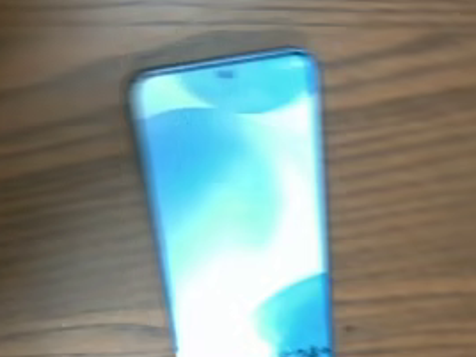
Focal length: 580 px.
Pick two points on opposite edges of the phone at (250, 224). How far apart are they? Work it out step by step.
Actual span ≈ 7.5 cm
Edge pixels: (155, 240), (325, 212)
Apparent span = √((325 - 155)² + (240 - 212)²) = 172 px
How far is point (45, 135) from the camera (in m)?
0.22
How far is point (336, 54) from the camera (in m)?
0.24
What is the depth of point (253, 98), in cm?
22.9
